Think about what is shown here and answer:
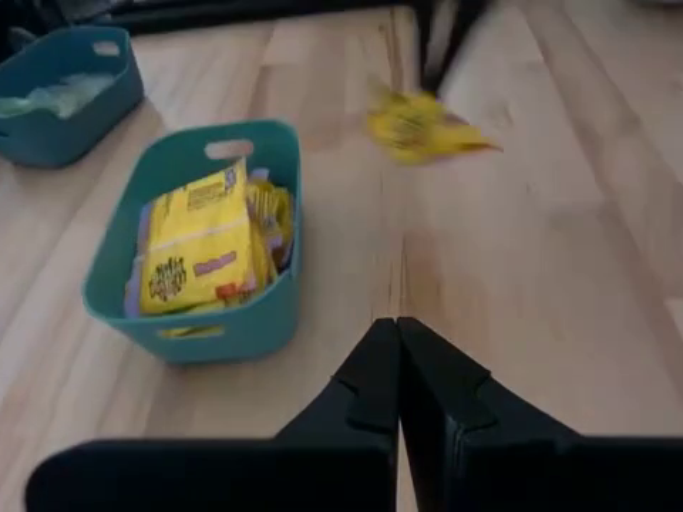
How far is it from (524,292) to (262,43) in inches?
16.49

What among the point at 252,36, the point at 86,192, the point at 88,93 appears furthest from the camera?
the point at 252,36

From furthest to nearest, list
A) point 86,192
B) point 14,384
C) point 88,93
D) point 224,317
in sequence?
point 88,93
point 86,192
point 14,384
point 224,317

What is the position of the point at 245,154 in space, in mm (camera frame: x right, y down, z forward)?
(-68, -72, 327)

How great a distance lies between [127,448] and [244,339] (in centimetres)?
20.6

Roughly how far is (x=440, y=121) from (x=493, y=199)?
10.0 cm

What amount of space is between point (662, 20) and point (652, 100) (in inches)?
5.71

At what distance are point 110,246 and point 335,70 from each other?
0.987 ft

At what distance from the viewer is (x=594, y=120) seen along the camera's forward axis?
1.168 feet

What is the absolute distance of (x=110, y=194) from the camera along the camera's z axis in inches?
14.81

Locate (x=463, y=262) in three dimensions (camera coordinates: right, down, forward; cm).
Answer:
(7.5, 0.4, 28.2)

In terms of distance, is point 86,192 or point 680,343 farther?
point 86,192

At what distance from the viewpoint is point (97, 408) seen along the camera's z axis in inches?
9.83

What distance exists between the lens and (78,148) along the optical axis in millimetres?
409

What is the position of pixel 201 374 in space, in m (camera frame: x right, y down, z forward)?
(-0.078, 0.066, 0.255)

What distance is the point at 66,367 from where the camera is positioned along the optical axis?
27.0cm

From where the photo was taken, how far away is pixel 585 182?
31.3 centimetres

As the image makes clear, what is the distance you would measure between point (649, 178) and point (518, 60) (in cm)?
18.2

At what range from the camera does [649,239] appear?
0.274m

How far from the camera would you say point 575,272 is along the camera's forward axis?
0.266 meters

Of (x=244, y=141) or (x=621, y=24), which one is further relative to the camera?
(x=621, y=24)

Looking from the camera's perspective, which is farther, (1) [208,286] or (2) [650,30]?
(2) [650,30]

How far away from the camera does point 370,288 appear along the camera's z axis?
0.279m
